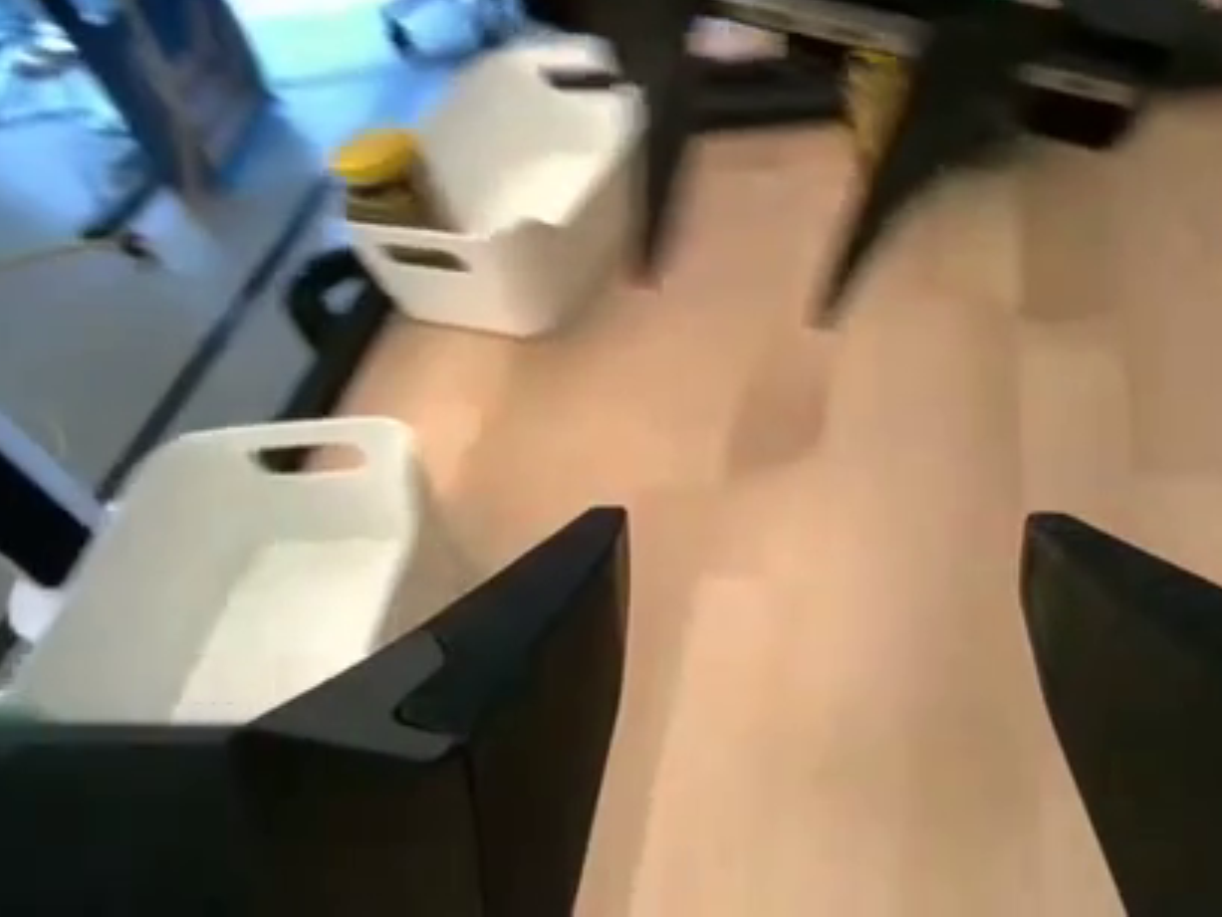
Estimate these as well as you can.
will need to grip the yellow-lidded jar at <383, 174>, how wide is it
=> roughly 4.4 cm
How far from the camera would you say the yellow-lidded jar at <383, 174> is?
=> roughly 53.1 cm
